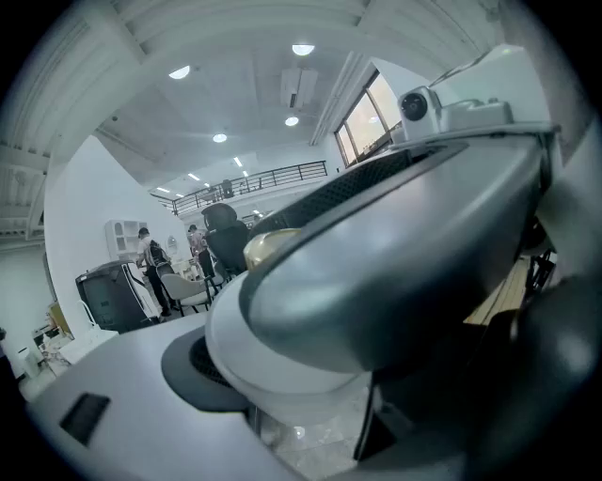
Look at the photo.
### Along the viewing direction, how far away is the spot at pixel (324, 134), in feet? A rough figure will do. Format: JSON
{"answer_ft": 18}

### ok so the spot at pixel (224, 131) and the spot at pixel (221, 147), which one is further away from the camera in this shot
Format: JSON
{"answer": "spot at pixel (221, 147)"}

### please estimate depth for the spot at pixel (338, 153)
Answer in feet. A rough figure will do. Format: JSON
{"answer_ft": 17}

### Checking: how far is the spot at pixel (215, 152) from my camera right now, in feet? A rough figure will do. Format: JSON
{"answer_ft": 17}

### The spot at pixel (311, 147) — depth, in feet? A rough figure will do. Format: JSON
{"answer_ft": 20}

### Guess how far the spot at pixel (225, 152) is from the lens. Answer in feet. A rough figure will do. Format: JSON
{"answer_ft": 18}

